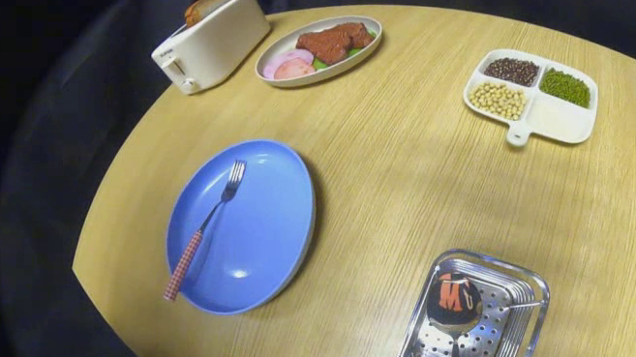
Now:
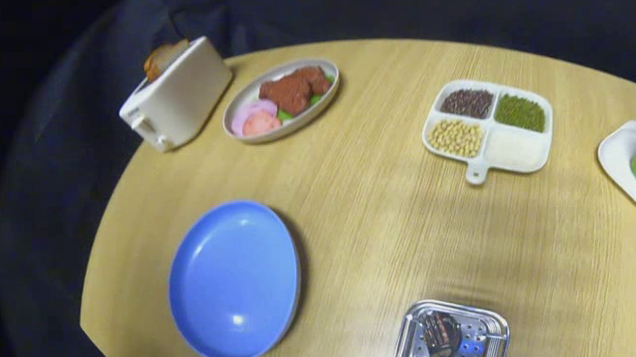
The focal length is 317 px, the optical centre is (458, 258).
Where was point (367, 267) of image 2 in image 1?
[388, 220]
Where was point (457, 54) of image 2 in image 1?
[503, 28]
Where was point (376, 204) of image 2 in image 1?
[406, 156]
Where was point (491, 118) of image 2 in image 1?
[536, 87]
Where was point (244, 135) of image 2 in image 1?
[275, 79]
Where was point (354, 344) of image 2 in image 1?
[362, 302]
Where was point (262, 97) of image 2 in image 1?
[299, 46]
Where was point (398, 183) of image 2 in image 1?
[433, 138]
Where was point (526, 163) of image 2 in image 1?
[568, 135]
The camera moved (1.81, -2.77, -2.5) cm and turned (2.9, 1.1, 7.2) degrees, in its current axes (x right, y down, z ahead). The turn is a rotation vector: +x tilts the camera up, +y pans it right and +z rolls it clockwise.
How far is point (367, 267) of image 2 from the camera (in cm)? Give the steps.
In image 1: (388, 220)
Lens distortion: too large to triangulate
Depth ≈ 31.1 cm
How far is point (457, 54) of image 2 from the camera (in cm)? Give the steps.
In image 1: (503, 28)
Lens distortion: too large to triangulate
Depth ≈ 42.1 cm
